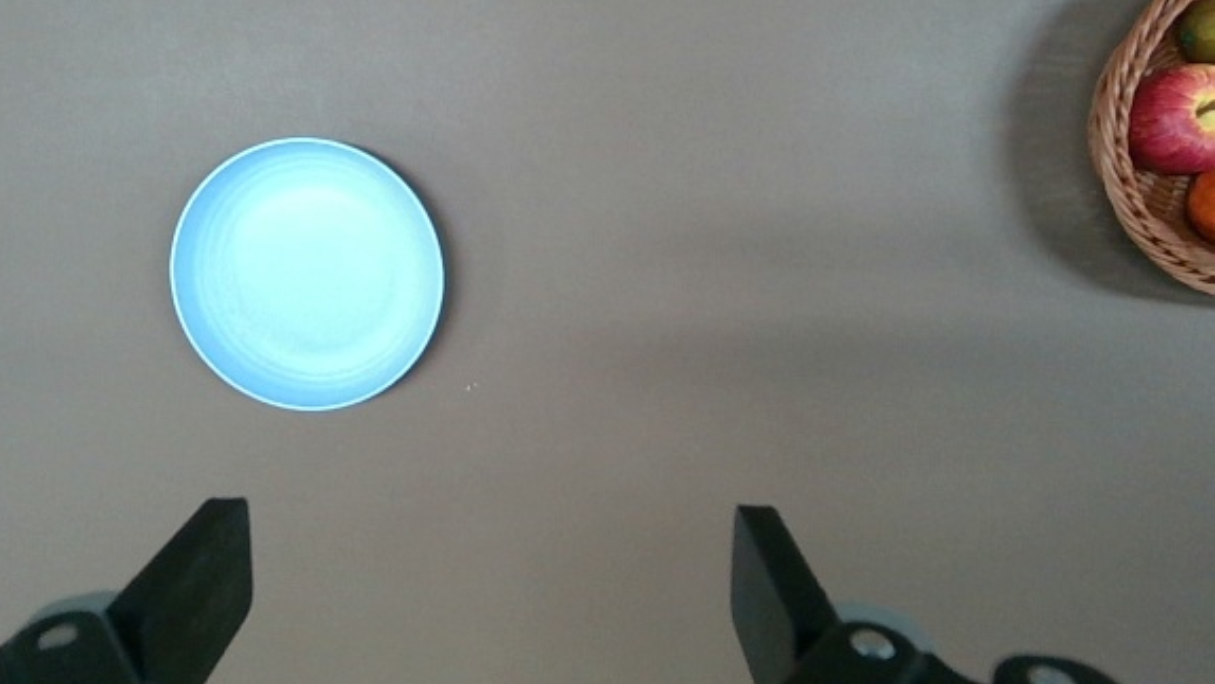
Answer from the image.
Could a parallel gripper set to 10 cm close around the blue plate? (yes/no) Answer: no
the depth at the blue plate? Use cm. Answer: 60.3 cm
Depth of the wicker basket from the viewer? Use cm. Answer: 58.0 cm
